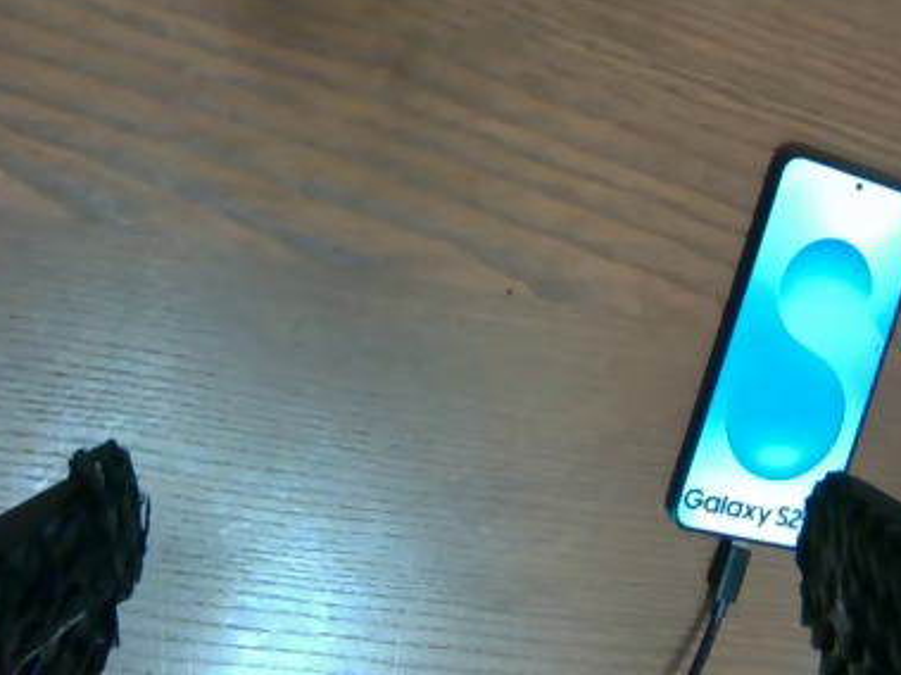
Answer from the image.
### real length of the phone at (842, 215)? Measure in inches.
6.3

### What distance separates the phone at (842, 215) from the camera? Measure in inches.
12.2

